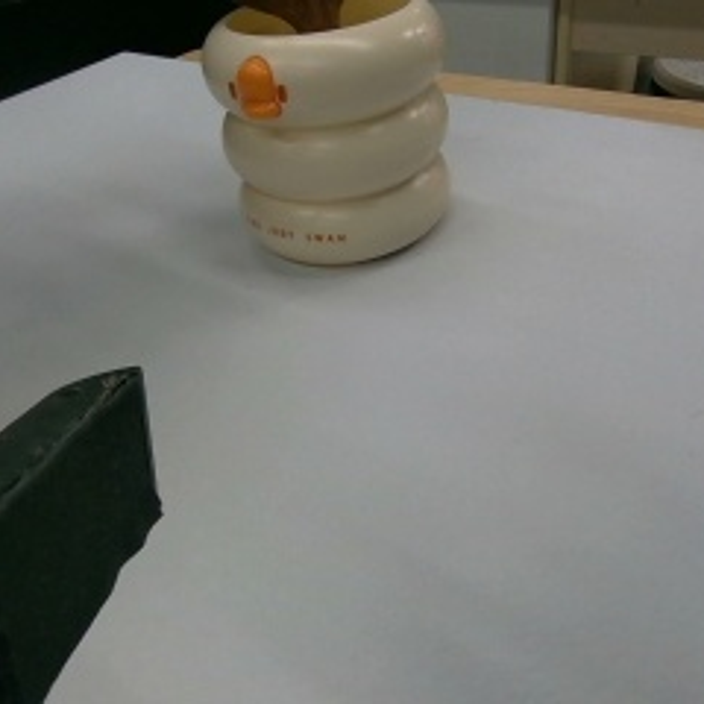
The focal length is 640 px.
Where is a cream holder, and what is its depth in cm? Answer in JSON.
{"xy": [330, 95], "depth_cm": 24.2}
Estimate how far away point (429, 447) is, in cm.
21.1
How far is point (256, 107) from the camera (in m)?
0.24
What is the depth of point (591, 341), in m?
0.24
